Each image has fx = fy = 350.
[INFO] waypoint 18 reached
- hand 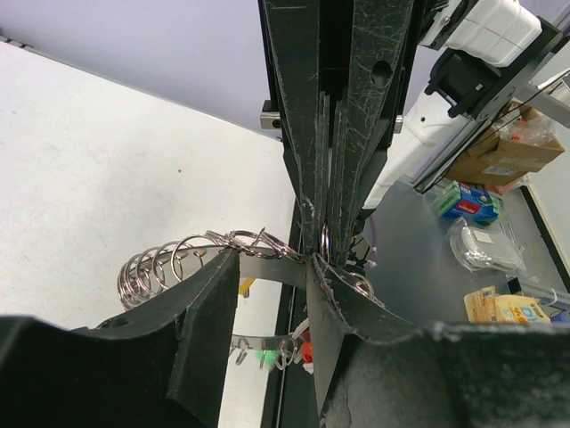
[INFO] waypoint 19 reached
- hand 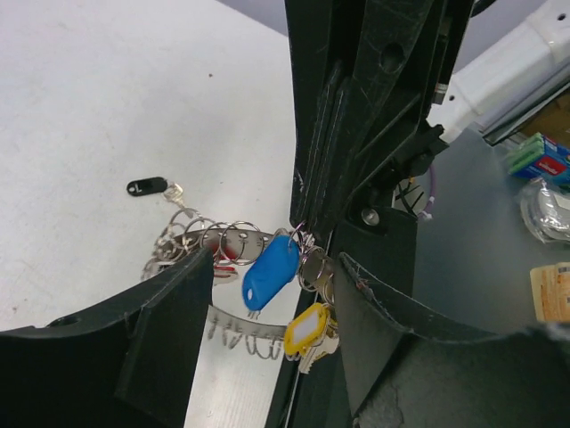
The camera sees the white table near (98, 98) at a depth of 18.6 inches.
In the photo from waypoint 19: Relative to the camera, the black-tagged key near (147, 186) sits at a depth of 17.1 inches.
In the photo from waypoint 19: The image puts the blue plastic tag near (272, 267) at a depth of 6.2 inches.
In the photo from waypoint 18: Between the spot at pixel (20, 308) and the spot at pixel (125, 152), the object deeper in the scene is the spot at pixel (125, 152).
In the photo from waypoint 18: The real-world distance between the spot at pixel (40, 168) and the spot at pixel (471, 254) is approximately 33.0 inches.
